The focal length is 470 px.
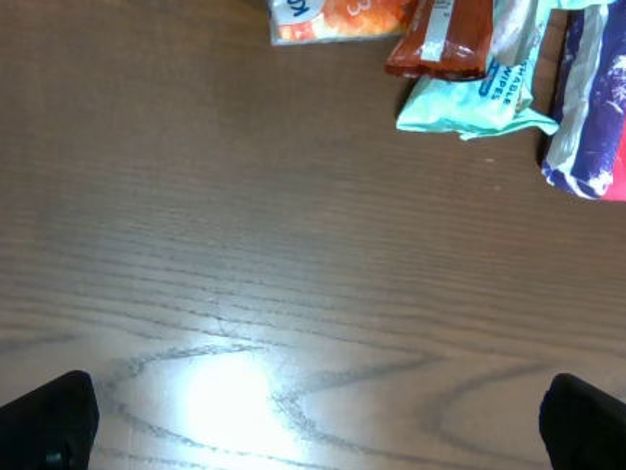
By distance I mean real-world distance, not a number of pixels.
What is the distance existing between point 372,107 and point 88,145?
156 millimetres

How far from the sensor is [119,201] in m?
0.26

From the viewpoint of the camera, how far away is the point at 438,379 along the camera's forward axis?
1.004 feet

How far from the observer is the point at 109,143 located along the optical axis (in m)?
0.25

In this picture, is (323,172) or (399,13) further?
(323,172)

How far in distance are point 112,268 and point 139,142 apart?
2.84 inches

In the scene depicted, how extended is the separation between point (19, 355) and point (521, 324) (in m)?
0.31

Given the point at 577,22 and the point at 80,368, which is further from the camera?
the point at 80,368

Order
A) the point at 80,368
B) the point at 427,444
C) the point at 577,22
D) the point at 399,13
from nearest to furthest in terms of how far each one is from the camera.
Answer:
the point at 399,13
the point at 577,22
the point at 80,368
the point at 427,444

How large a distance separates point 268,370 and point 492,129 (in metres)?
0.19

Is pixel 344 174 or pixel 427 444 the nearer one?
pixel 344 174

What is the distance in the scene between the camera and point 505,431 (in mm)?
321

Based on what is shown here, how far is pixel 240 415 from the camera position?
0.959 feet

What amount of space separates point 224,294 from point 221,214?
4.7 cm

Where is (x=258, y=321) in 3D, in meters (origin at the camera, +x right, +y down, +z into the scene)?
(-0.033, 0.052, 0.282)

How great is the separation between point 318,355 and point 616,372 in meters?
0.21

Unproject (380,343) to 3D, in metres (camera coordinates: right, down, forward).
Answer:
(0.043, 0.068, 0.295)

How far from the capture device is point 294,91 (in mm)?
258

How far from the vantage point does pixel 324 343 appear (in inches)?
11.43

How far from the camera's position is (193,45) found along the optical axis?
0.25 m

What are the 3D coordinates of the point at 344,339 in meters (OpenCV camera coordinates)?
(0.020, 0.065, 0.291)

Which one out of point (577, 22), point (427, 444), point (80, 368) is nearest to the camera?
point (577, 22)

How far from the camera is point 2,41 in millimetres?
235
